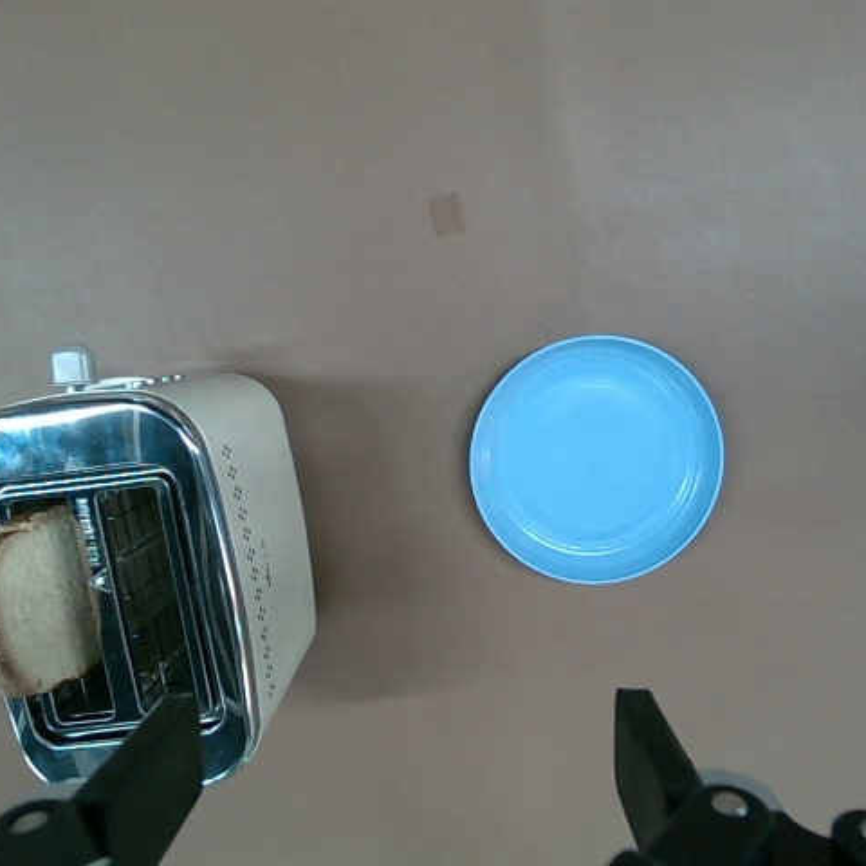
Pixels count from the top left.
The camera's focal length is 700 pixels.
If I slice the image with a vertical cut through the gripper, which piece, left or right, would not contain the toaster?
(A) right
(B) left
(A) right
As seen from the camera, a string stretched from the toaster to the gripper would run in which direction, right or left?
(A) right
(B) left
(A) right
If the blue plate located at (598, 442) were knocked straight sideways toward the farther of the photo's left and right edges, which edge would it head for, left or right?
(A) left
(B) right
(A) left
